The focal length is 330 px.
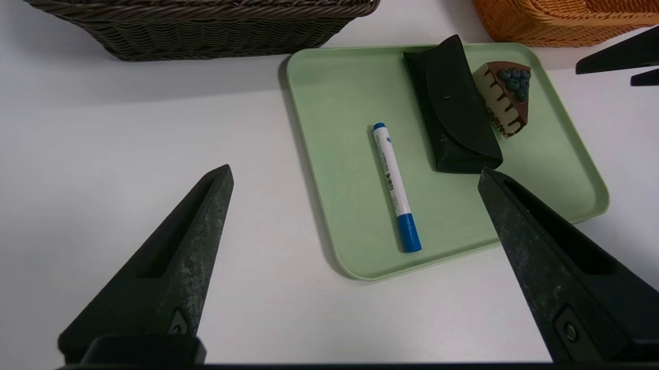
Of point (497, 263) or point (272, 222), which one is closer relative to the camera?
point (272, 222)

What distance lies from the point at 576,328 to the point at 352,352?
0.252 metres

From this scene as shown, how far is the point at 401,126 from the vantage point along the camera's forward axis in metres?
0.393

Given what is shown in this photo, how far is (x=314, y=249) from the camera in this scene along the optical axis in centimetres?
31.8

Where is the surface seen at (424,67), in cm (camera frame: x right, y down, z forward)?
(11.5, -14.5, 39.9)

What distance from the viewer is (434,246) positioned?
1.141 feet

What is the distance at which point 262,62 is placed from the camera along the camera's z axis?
382mm

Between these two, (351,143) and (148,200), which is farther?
(351,143)

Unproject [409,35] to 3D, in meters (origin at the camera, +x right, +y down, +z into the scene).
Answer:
(0.112, -0.211, 0.457)

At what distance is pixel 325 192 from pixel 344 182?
0.024m

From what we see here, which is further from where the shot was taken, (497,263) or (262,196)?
(497,263)

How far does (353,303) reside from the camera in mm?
309

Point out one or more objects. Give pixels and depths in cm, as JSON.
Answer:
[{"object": "pen", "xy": [394, 185], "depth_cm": 34.6}, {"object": "pouch", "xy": [452, 108], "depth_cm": 37.8}]

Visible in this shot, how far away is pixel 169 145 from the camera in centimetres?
32.0

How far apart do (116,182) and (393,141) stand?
0.283 meters

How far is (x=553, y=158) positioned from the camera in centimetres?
43.6

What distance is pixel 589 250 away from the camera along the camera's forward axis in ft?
0.266

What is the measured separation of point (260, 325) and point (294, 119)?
8.26 inches
